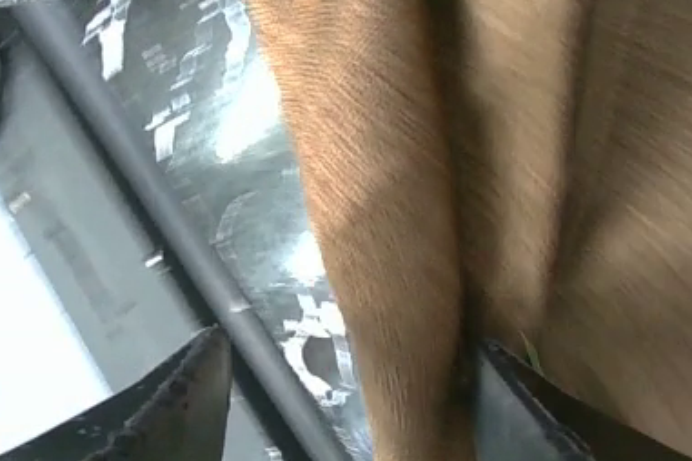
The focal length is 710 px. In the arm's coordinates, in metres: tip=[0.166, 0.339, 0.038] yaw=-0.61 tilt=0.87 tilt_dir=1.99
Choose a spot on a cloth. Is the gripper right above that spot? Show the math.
Cloth: at (603, 86)
Spot straight below the gripper: (430, 301)
Gap right in the picture ≈ 0.038 m
Gap up in the picture ≈ 0.057 m
Picture right, in the arm's axes = (cos(yaw), sin(yaw)) = (cos(-0.61), sin(-0.61)) = (0.820, -0.573)
Picture up, in the arm's axes = (-sin(yaw), cos(yaw)) = (0.573, 0.820)
Move = gap right × picture right + gap up × picture up = 0.038 × (0.820, -0.573) + 0.057 × (0.573, 0.820) = (0.064, 0.025) m
New position = tip + move = (0.166, 0.339) + (0.064, 0.025) = (0.230, 0.364) m
Distance to move = √(0.064² + 0.025²) = 0.069 m
Lined up (within 0.02 m)? 0.069 ≥ 0.02, so no
